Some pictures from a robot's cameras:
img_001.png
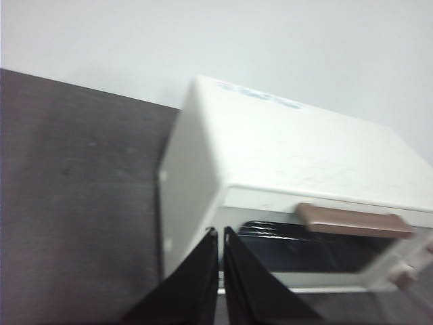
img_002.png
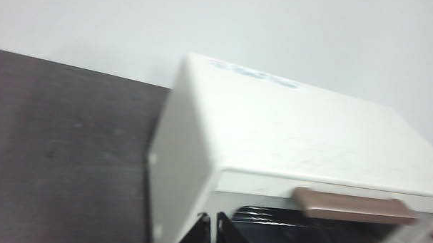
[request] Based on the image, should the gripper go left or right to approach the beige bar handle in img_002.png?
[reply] right
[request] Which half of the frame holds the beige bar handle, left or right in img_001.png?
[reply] right
